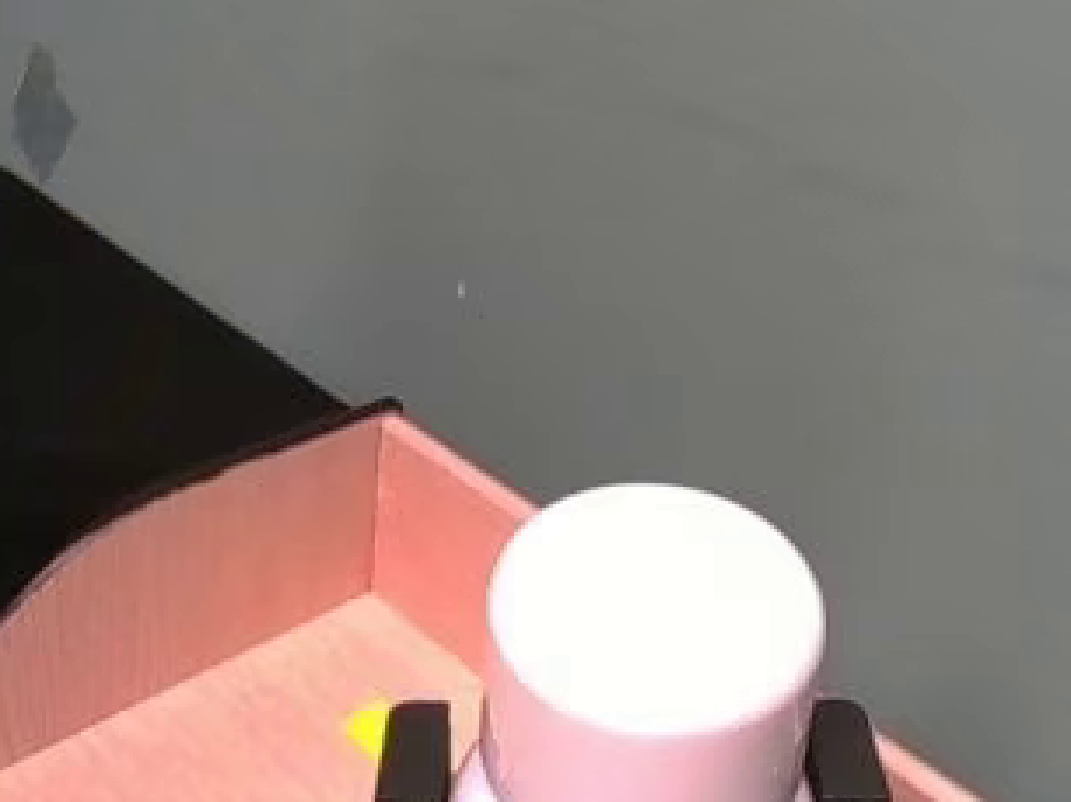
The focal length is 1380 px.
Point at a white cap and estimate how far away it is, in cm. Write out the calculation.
Position in the image: (659, 618)
Edges: (487, 673), (808, 688)
Span in the image = √((808 - 487)² + (688 - 673)²) = 321 px
Actual span ≈ 3.1 cm
Depth = focal length × actual span / span in the image = 1380 × 3.1 / 321 = 13.3 cm
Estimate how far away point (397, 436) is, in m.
0.337
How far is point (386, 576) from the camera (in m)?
0.357
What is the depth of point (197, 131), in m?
0.655
